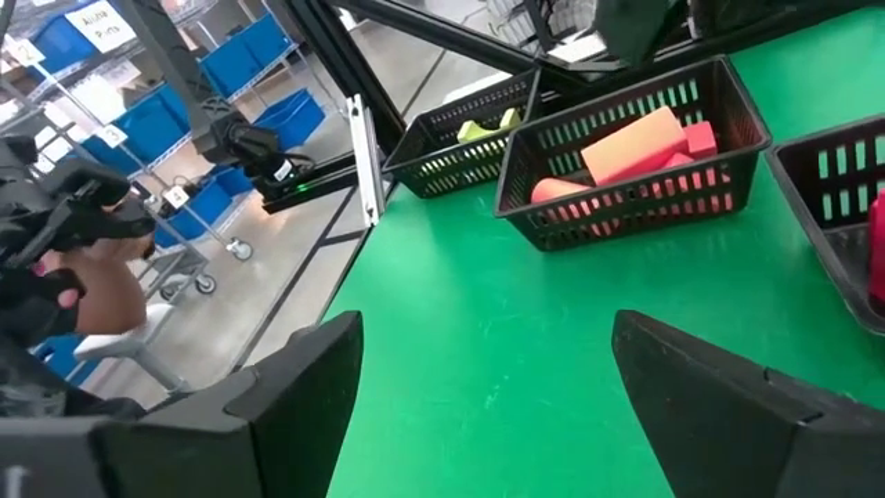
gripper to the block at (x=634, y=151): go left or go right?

right

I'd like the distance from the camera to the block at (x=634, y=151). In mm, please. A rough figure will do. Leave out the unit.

276

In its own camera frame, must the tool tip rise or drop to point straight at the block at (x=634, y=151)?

up

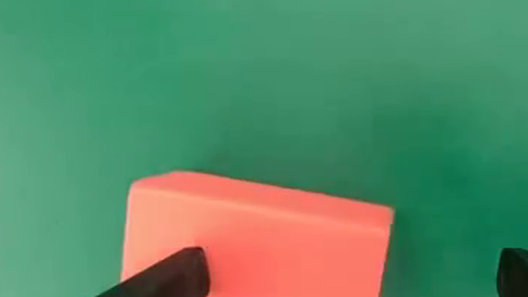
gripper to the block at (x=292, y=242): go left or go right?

left

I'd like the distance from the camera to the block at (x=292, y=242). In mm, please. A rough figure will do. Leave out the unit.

105

